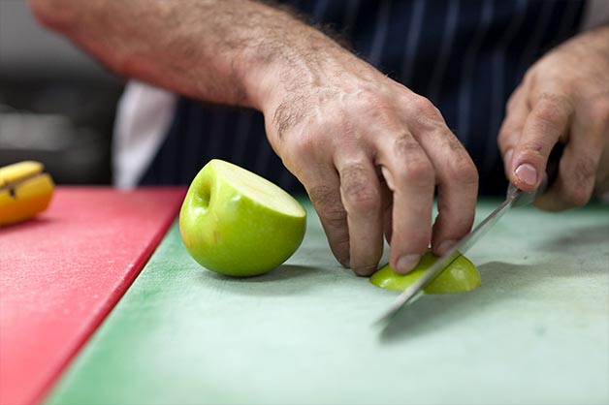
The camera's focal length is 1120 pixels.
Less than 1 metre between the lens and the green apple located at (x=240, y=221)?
Yes
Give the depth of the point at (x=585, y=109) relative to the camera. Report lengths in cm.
Around 80.4 centimetres
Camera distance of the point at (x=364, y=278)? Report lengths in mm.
Around 670 millimetres
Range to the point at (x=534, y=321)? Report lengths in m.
Around 0.592 metres
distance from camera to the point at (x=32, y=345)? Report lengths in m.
Around 0.549 metres
